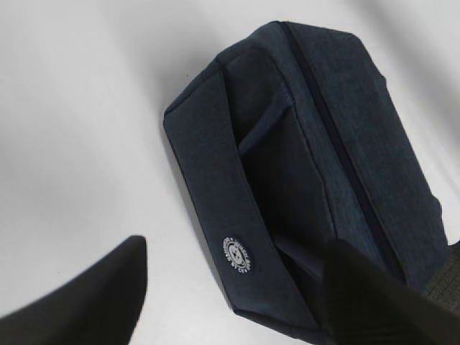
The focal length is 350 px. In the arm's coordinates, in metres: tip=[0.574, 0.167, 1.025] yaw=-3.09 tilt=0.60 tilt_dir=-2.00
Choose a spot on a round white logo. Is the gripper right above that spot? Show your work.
Round white logo: at (235, 251)
Where the gripper would land: (156, 228)
Error right in the picture: about 0.066 m
Error up in the picture: about -0.019 m
Picture right, in the arm's axes = (cos(yaw), sin(yaw)) = (cos(-3.09), sin(-3.09)) = (-0.999, -0.052)
Picture up, in the arm's axes = (-sin(yaw), cos(yaw)) = (0.052, -0.999)
Move = error right * picture right + error up * picture up = 0.066 * (-0.999, -0.052) + (-0.019) * (0.052, -0.999) = (-0.067, 0.016) m
New position = tip + move = (0.574, 0.167) + (-0.067, 0.016) = (0.507, 0.183) m
Distance to move = sqrt((-0.067)^2 + 0.016^2) = 0.069 m
Lined up (within 0.02 m)? 0.069 >= 0.02, so no
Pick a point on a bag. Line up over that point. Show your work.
Bag: at (261, 152)
Where the gripper would land: (156, 228)
Error right in the picture: about 0.057 m
Error up in the picture: about 0.059 m
Picture right, in the arm's axes = (cos(yaw), sin(yaw)) = (cos(-3.09), sin(-3.09)) = (-0.999, -0.052)
Picture up, in the arm's axes = (-sin(yaw), cos(yaw)) = (0.052, -0.999)
Move = error right * picture right + error up * picture up = 0.057 * (-0.999, -0.052) + 0.059 * (0.052, -0.999) = (-0.054, -0.062) m
New position = tip + move = (0.574, 0.167) + (-0.054, -0.062) = (0.520, 0.105) m
Distance to move = sqrt((-0.054)^2 + (-0.062)^2) = 0.082 m
Lined up before moving (within 0.02 m)? 0.082 >= 0.02, so no
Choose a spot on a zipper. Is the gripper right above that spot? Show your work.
Zipper: at (390, 259)
Where the gripper would land: (156, 228)
Error right in the picture: about 0.135 m
Error up in the picture: about -0.014 m
Picture right, in the arm's axes = (cos(yaw), sin(yaw)) = (cos(-3.09), sin(-3.09)) = (-0.999, -0.052)
Picture up, in the arm's axes = (-sin(yaw), cos(yaw)) = (0.052, -0.999)
Move = error right * picture right + error up * picture up = 0.135 * (-0.999, -0.052) + (-0.014) * (0.052, -0.999) = (-0.136, 0.007) m
New position = tip + move = (0.574, 0.167) + (-0.136, 0.007) = (0.438, 0.174) m
Distance to move = sqrt((-0.136)^2 + 0.007^2) = 0.136 m
Lined up (within 0.02 m)? 0.136 >= 0.02, so no
